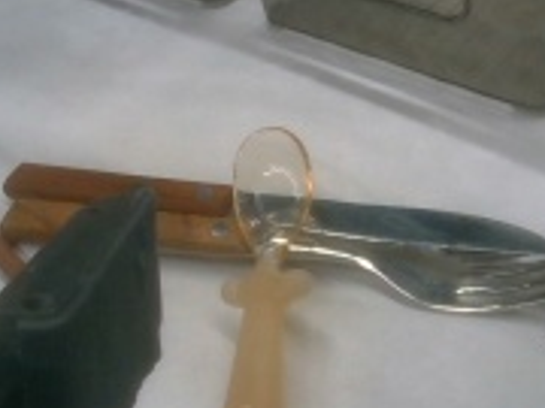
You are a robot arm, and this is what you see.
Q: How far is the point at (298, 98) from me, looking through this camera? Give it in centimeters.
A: 27.6 cm
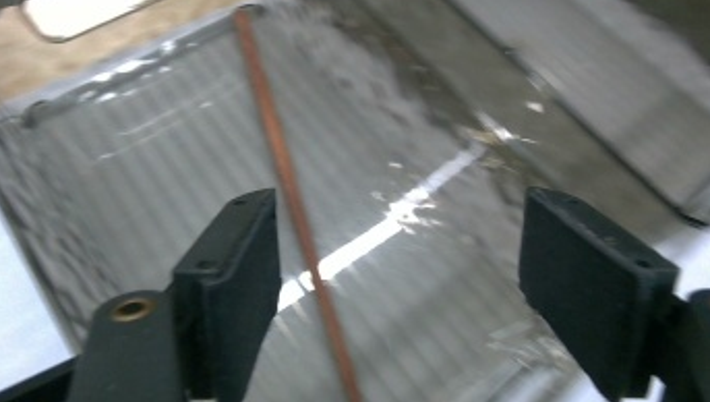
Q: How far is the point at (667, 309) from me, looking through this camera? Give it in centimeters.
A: 6.9 cm
